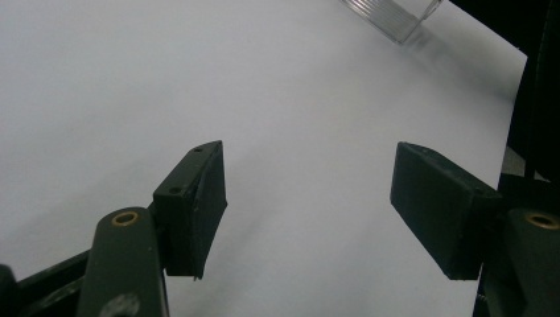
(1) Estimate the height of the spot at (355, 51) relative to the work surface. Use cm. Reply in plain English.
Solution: It's 0.0 centimeters up.
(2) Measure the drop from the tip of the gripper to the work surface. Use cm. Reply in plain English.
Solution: The tips are 6.6 centimeters up.
